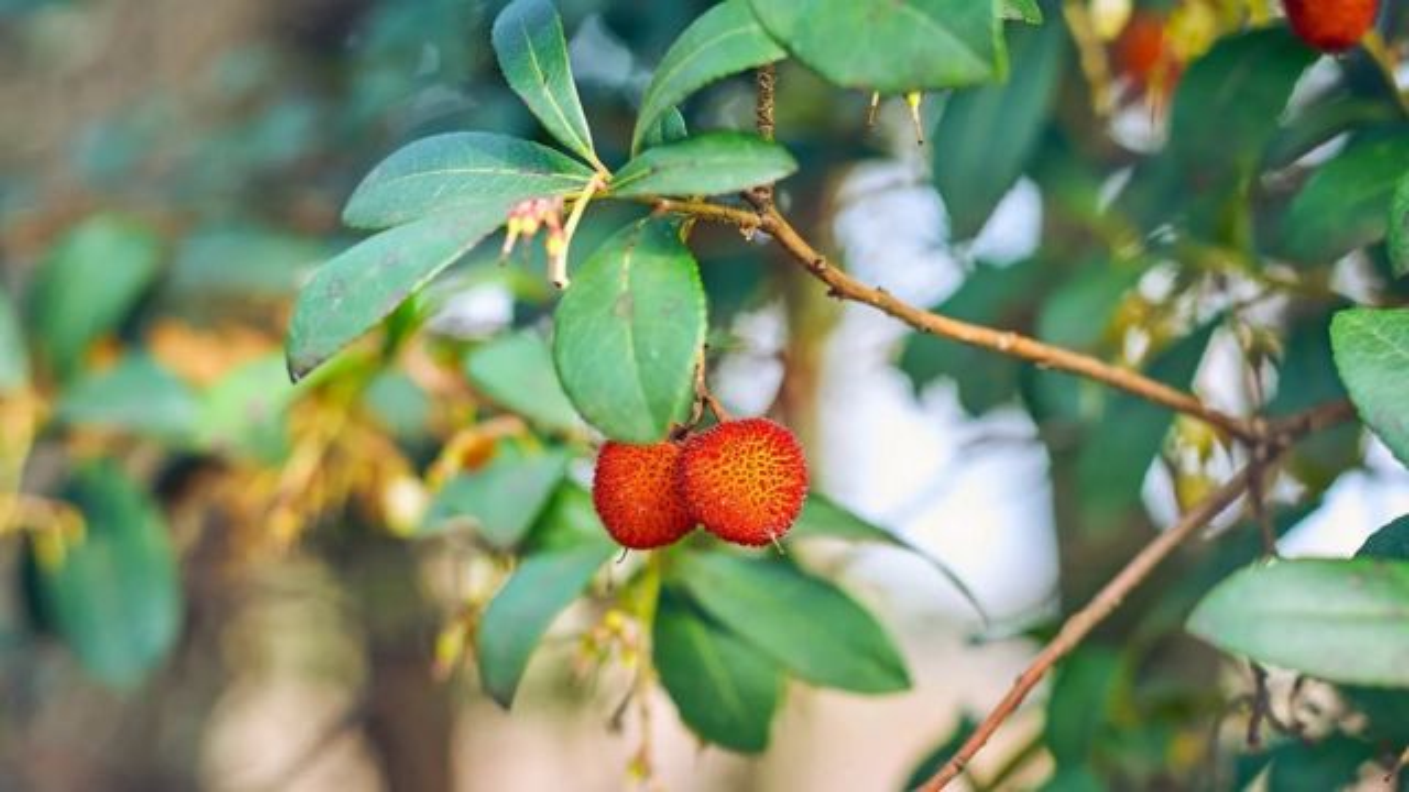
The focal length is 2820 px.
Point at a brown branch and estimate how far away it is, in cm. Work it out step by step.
Pixel: (954, 324)
Edge pixels: (659, 201), (1258, 438)
Size in pixels = √((1258 − 659)² + (438 − 201)²) = 644 px
True size ≈ 12.5 cm
Depth = focal length × true size ÷ size in pixels = 2820 × 12.5 ÷ 644 = 54.7 cm
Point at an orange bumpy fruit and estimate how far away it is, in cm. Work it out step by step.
Pixel: (745, 480)
Edge pixels: (690, 438), (795, 518)
Size in pixels = √((795 − 690)² + (518 − 438)²) = 132 px
True size ≈ 2.4 cm
Depth = focal length × true size ÷ size in pixels = 2820 × 2.4 ÷ 132 = 51.3 cm
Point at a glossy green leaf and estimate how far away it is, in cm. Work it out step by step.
Pixel: (461, 179)
Edge pixels: (348, 199), (588, 168)
Size in pixels = √((588 − 348)² + (199 − 168)²) = 242 px
True size ≈ 4.3 cm
Depth = focal length × true size ÷ size in pixels = 2820 × 4.3 ÷ 242 = 50.1 cm
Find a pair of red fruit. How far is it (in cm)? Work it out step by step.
Pixel: (703, 485)
Edge pixels: (593, 498), (806, 474)
Size in pixels = √((806 − 593)² + (498 − 474)²) = 214 px
True size ≈ 3.9 cm
Depth = focal length × true size ÷ size in pixels = 2820 × 3.9 ÷ 214 = 51.4 cm
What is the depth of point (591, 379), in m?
0.476
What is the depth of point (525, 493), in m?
0.675
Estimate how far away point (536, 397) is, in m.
0.714
